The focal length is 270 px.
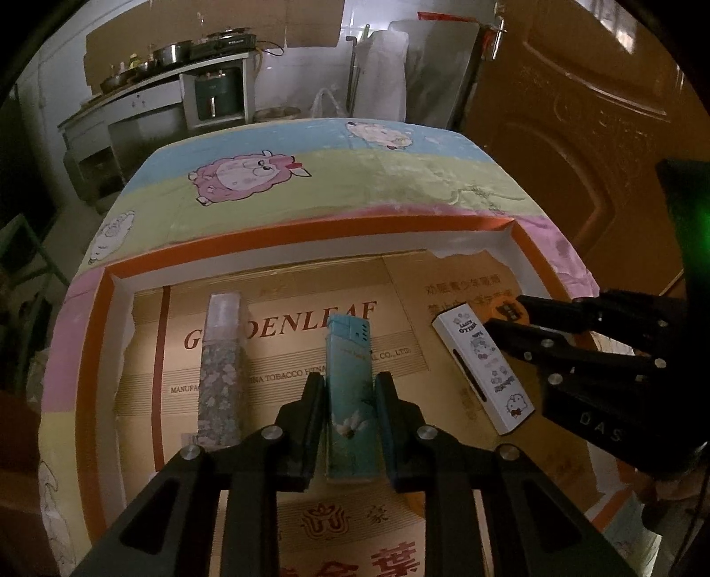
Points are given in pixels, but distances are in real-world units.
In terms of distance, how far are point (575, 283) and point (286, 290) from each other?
0.874 feet

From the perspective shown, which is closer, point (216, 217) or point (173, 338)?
point (173, 338)

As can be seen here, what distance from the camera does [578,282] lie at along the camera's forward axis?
0.678ft

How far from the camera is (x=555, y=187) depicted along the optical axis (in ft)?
1.55

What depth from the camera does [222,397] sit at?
0.334ft

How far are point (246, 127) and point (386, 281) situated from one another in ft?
1.16

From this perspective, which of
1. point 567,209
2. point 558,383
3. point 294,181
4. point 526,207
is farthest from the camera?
point 567,209

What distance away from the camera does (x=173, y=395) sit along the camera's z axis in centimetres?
11.7

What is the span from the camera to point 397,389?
0.13 m

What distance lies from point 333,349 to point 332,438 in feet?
0.14

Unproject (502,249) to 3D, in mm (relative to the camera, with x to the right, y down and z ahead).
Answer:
(122, -49, 193)

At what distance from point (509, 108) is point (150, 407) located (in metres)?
0.96

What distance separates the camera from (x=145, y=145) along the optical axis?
1.10 meters

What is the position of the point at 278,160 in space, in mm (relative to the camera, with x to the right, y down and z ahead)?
(-80, -163, 258)

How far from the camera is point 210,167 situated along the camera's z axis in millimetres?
249

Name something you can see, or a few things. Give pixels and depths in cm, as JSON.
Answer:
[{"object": "patterned tube", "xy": [221, 368], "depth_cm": 10.9}, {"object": "white lighter", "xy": [483, 363], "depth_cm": 13.0}, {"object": "orange-rimmed box", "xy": [284, 233], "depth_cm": 15.1}]

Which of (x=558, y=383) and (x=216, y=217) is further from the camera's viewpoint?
(x=216, y=217)

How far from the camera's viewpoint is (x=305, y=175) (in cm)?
24.2
